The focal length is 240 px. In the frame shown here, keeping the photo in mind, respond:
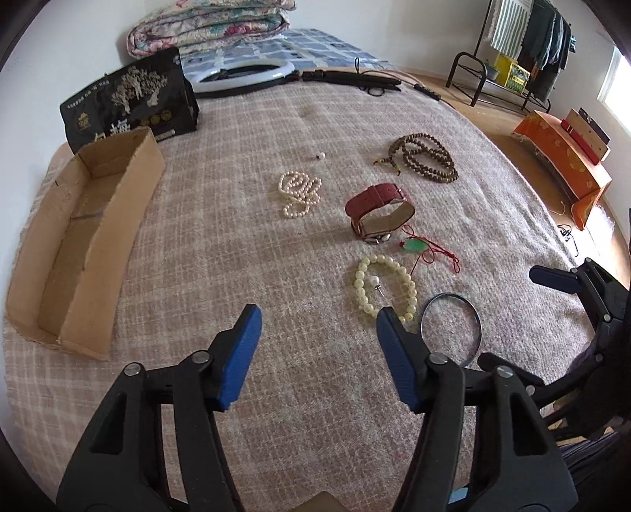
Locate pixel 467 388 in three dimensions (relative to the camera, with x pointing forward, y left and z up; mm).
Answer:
(60, -51, -48)

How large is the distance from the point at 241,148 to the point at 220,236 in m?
0.14

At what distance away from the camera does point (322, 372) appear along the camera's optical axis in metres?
0.16

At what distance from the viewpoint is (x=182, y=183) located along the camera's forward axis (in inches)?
9.96

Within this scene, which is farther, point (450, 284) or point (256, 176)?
point (256, 176)

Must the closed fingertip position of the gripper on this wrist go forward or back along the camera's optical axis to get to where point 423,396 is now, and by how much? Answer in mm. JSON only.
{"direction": "back", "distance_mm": 70}

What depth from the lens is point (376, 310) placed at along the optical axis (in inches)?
7.30

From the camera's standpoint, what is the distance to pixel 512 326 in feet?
0.59

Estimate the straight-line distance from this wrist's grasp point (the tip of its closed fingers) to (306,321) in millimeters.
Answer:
57

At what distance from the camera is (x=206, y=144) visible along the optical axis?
0.29m

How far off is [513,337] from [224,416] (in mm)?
274

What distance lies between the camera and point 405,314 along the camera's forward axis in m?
0.19

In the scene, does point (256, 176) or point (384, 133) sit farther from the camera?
point (384, 133)

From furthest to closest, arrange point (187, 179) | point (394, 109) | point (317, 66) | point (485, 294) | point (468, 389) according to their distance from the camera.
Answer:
1. point (317, 66)
2. point (394, 109)
3. point (187, 179)
4. point (485, 294)
5. point (468, 389)

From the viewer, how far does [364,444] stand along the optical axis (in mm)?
133

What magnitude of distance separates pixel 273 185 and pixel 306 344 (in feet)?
0.55

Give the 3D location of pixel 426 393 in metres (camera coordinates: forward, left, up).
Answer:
(0.061, -0.035, -0.046)

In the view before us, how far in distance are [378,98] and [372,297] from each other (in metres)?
0.40

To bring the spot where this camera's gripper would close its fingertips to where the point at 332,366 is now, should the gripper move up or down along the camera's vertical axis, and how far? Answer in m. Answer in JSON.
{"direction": "down", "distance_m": 0.053}

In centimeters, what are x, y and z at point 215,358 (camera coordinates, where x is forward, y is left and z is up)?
(7.4, 3.5, -3.9)

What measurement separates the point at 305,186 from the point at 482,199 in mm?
238

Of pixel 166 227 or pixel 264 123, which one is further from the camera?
pixel 264 123

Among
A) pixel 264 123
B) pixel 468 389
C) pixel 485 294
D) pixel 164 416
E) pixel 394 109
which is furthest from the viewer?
pixel 394 109

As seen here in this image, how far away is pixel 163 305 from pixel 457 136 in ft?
1.60

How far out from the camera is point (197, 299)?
0.605 feet

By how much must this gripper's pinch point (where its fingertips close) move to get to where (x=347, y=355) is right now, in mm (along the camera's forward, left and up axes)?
(39, -24, -46)

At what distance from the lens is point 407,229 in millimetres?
234
